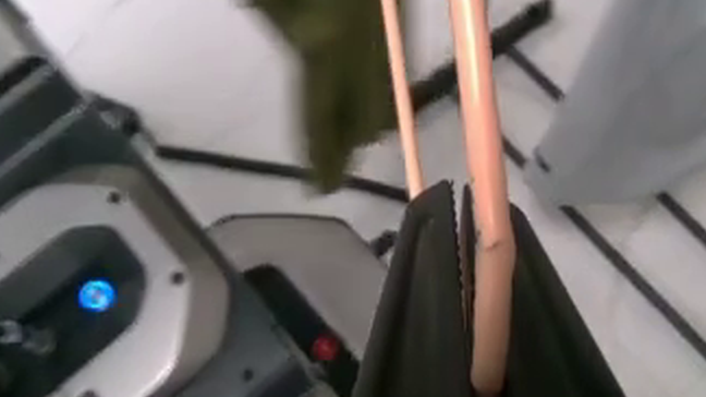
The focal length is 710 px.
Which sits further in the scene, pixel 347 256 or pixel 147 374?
pixel 347 256

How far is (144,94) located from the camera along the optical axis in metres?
1.281

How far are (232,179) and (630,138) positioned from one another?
25.68 inches

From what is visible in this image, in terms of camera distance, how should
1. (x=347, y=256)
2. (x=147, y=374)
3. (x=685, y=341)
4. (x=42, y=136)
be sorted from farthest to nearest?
(x=685, y=341)
(x=347, y=256)
(x=42, y=136)
(x=147, y=374)

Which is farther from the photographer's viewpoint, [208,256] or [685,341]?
[685,341]

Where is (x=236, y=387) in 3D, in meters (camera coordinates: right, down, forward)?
(-0.060, 0.098, 0.366)

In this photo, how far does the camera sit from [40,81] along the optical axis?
0.427m

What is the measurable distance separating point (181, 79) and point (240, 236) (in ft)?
1.600

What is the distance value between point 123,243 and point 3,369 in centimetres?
8.9

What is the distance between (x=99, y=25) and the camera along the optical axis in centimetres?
134.3

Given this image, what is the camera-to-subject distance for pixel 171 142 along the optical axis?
124.0 cm

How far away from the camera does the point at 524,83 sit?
1.265 m

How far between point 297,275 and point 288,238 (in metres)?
0.050

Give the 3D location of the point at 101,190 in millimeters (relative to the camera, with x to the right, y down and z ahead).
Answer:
(-137, -4, 396)

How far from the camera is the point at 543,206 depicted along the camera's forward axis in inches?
45.82

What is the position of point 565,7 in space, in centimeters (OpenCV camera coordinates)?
(40.6, -36.4, 133.2)

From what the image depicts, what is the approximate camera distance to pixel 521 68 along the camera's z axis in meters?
1.279

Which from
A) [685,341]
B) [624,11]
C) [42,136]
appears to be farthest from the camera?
[685,341]

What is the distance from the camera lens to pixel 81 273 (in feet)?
1.303

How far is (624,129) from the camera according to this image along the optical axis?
0.843 meters

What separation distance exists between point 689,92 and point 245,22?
834 millimetres

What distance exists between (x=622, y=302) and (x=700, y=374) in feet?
0.522

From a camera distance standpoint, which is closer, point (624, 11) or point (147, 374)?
point (147, 374)
